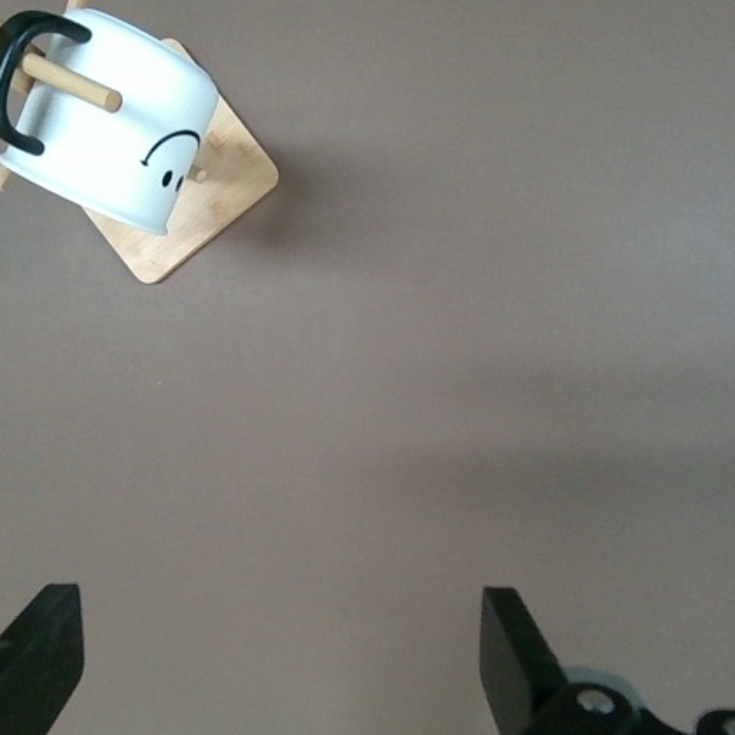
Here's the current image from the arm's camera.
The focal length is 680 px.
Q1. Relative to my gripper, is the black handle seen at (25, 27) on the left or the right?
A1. It's left for the black handle seen at (25, 27).

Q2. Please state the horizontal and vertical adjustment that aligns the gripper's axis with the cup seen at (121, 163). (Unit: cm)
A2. The in-plane displacement from the gripper axis to the cup seen at (121, 163) amounts to 9.0 centimetres left and 14.7 centimetres up.

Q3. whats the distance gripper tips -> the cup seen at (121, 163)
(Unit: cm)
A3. The fingertips are 25.1 centimetres from the cup seen at (121, 163).

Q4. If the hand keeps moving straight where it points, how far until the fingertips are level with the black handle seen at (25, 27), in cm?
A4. The black handle seen at (25, 27) is 14.6 centimetres ahead.

